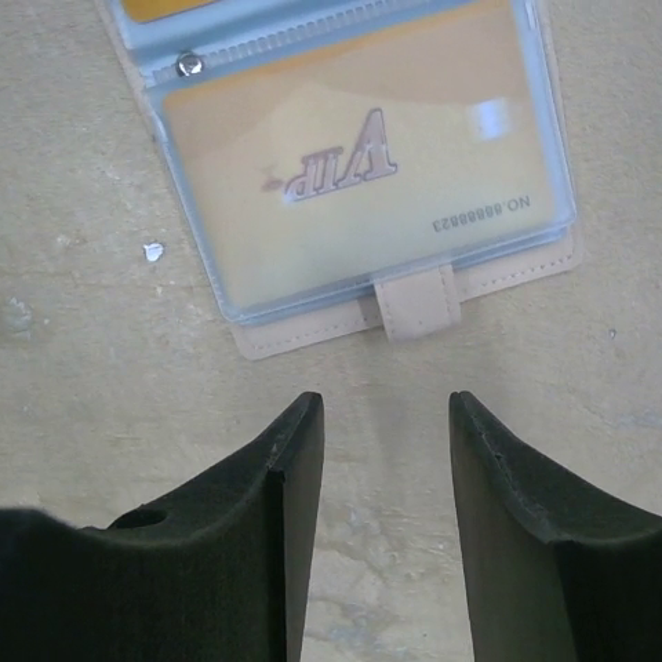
**Question:** distance from fingertips to the gold credit card @ column 357, row 148 (cm)?
**Answer:** 6.7 cm

